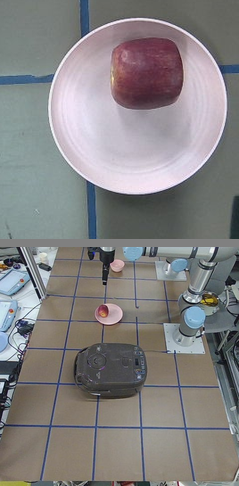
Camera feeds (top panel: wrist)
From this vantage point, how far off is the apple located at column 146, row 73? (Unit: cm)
40.1 centimetres
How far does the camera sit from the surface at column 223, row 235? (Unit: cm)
52.9 centimetres
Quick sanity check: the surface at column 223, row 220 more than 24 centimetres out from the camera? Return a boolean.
True
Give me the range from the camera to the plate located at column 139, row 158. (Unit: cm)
49.5 centimetres
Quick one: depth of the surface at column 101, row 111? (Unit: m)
0.482 metres
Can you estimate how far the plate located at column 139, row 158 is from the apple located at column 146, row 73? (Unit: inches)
5.1 inches
